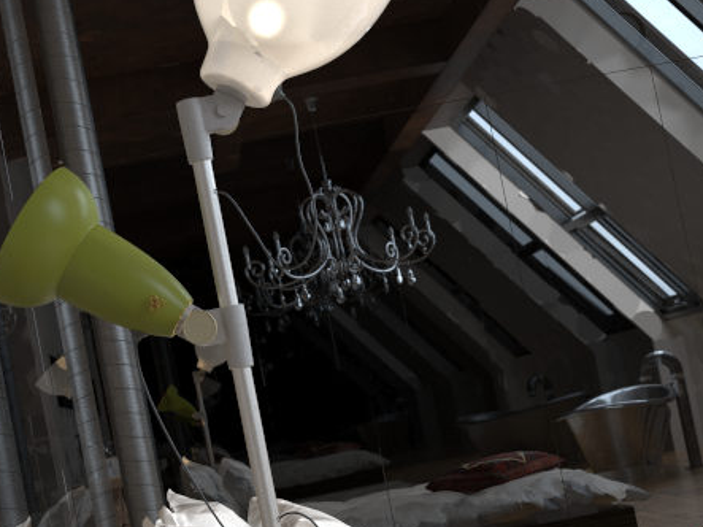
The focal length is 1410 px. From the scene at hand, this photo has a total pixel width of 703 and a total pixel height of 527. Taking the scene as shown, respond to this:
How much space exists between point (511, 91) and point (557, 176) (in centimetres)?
37

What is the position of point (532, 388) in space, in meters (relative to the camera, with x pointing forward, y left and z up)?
(5.36, -0.68, -0.47)

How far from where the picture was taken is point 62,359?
11.2 feet

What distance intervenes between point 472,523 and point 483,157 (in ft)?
4.55

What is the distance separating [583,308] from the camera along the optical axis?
17.8 feet

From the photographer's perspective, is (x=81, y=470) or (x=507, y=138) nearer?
(x=81, y=470)

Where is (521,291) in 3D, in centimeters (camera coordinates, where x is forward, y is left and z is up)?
(540, -64, -11)

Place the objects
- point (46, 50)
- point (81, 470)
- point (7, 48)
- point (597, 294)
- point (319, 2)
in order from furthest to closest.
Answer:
point (597, 294) → point (46, 50) → point (7, 48) → point (81, 470) → point (319, 2)

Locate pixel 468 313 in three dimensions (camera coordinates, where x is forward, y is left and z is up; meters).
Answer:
(5.37, -0.44, -0.19)

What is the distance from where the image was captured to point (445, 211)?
540 centimetres

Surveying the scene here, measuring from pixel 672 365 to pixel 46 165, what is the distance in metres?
2.56

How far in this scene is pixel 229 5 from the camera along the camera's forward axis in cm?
166

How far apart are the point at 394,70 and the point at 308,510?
3.04 m

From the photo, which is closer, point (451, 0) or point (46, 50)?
point (46, 50)

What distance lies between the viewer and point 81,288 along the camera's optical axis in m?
1.64

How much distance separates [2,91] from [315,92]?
7.62 feet

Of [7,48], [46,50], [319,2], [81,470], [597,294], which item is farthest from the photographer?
[597,294]

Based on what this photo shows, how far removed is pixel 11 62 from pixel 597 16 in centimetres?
270

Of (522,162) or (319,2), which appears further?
(522,162)

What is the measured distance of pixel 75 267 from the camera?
64.4 inches

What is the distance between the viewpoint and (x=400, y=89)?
5.44m

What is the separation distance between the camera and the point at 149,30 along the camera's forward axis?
211 inches

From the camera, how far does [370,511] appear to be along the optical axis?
5230 mm
